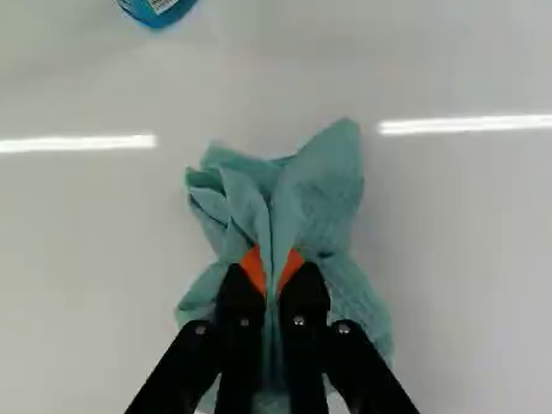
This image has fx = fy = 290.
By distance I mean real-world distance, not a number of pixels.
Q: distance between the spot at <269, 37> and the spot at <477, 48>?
21.4 cm

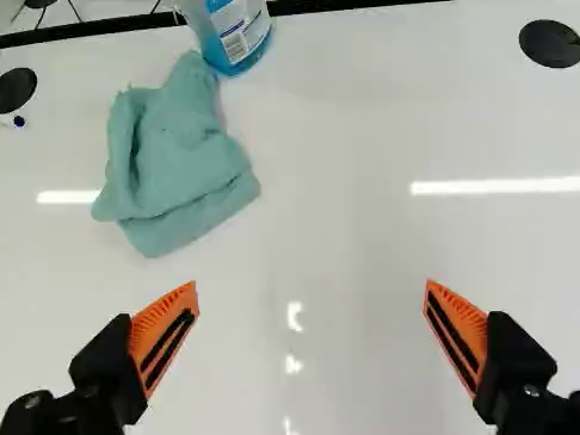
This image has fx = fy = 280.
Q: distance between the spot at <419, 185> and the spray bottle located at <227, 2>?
31.8 cm

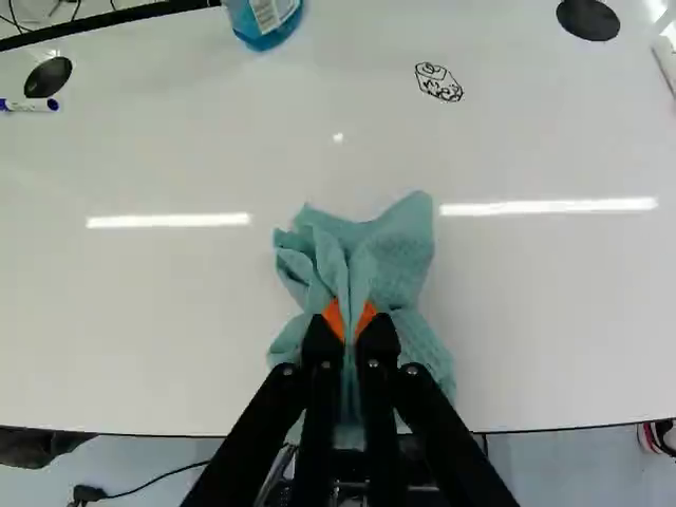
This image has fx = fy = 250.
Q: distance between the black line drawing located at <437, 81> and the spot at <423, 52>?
5.5 cm

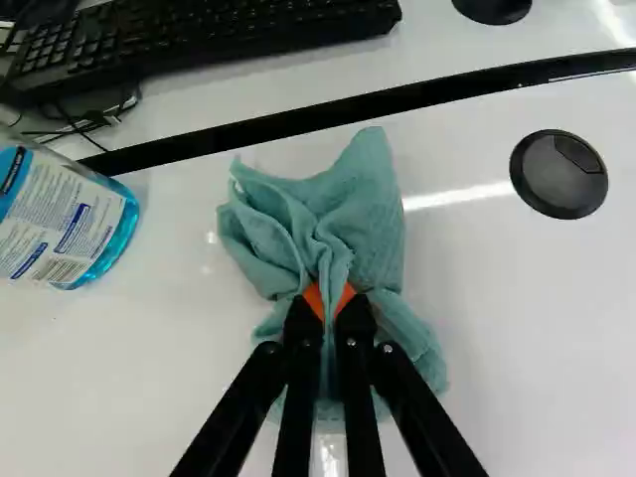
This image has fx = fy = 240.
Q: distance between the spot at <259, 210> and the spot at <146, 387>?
19.2 cm

